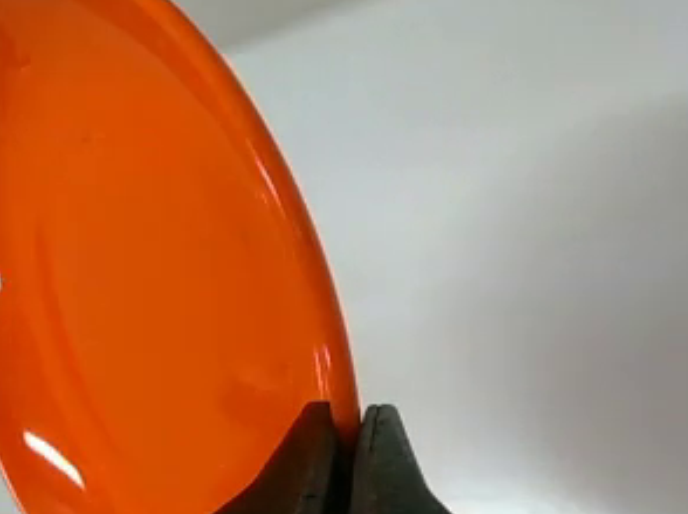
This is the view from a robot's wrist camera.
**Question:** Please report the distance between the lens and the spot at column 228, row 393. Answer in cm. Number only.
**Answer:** 17.7

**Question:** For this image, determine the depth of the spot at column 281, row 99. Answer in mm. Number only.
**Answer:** 450

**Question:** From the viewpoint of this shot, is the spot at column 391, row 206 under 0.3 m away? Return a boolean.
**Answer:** false

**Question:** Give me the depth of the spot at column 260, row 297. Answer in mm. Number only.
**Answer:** 164

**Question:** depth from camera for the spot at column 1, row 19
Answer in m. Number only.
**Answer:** 0.188

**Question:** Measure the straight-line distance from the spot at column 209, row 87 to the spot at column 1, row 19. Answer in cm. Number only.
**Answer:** 6.2

